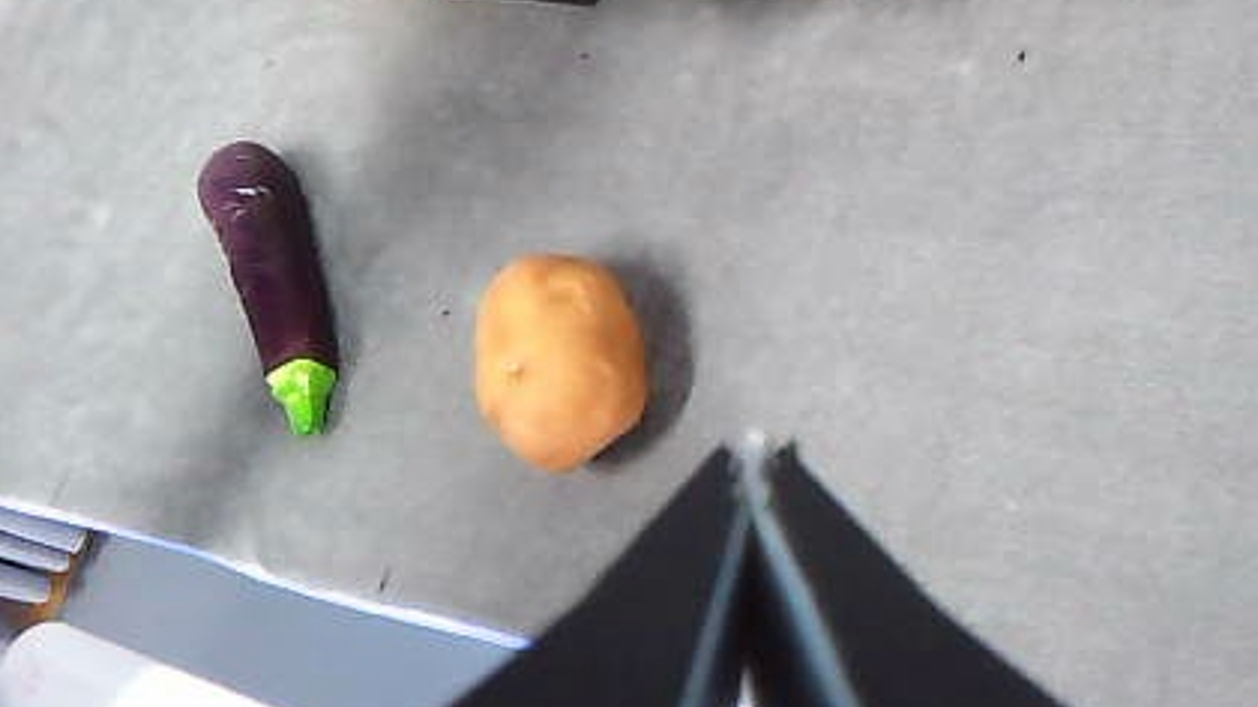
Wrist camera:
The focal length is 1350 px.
[request] Locate the potato and estimate the distance from the camera (m). It may not be in the frame, in which case answer missing.
[reply] (564, 360), 0.49m
